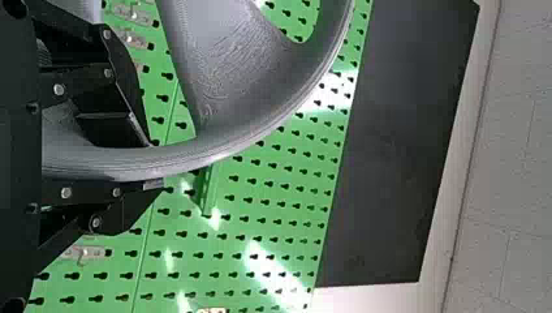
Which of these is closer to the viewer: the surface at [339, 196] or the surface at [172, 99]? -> The surface at [172, 99].
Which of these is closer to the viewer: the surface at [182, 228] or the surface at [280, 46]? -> The surface at [280, 46].
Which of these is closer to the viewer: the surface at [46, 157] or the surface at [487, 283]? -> The surface at [46, 157].
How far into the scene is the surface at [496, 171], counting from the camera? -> 48.3 inches.
